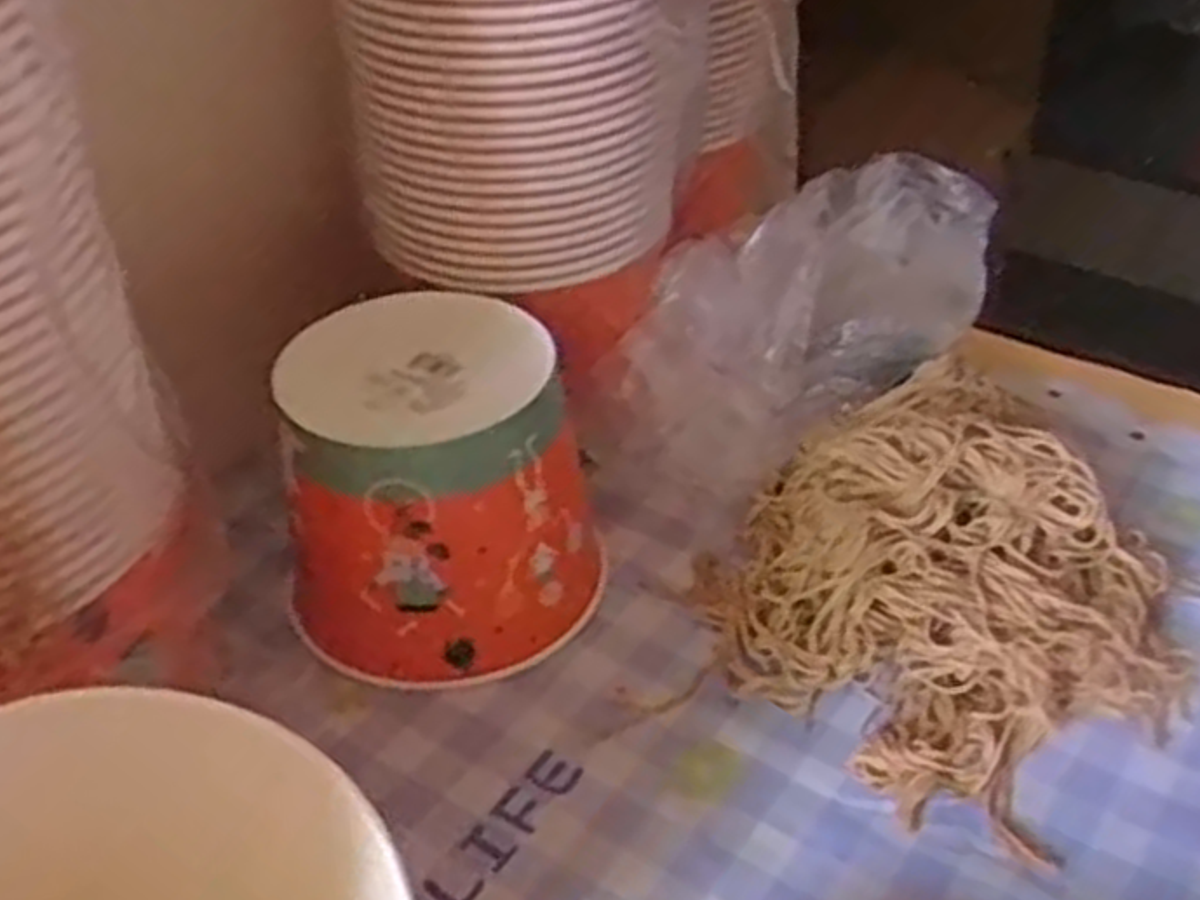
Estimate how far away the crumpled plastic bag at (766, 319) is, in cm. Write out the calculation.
Edge pixels: (598, 489), (982, 188)
Actual size ~ 28.4 cm
Size in the image = sqrt((982 - 598)**2 + (489 - 188)**2) = 488 px
Focal length ~ 1270 px
Distance from the camera = focal length * actual size / size in the image = 1270 * 28.4 / 488 = 73.9 cm
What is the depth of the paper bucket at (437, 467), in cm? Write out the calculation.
Edge pixels: (432, 292), (432, 690)
Actual size ~ 19.4 cm
Size in the image = 690 - 292 = 398 px
Distance from the camera = focal length * actual size / size in the image = 1270 * 19.4 / 398 = 61.9 cm
